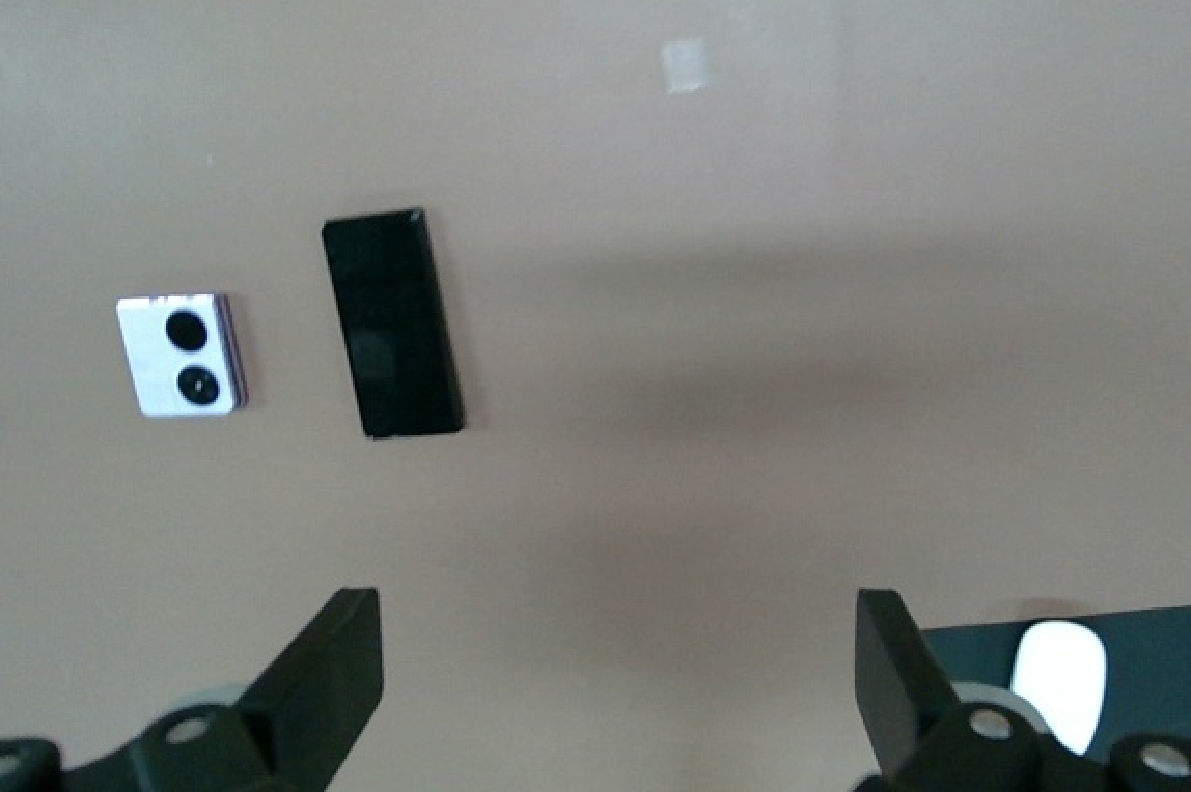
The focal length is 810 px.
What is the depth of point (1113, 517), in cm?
53.1
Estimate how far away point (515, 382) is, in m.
0.553
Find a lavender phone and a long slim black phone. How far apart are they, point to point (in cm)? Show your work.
Lavender phone: at (177, 355), depth ≈ 56.2 cm
Long slim black phone: at (393, 320), depth ≈ 54.5 cm
Difference in the image plane ≈ 16.1 cm
Depth difference = 56.2 - 54.5 = 1.7 cm
Distance = √(difference in the image plane² + depth difference²) = √(16.1² + 1.7²) = 16.2 cm
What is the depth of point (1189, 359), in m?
0.502
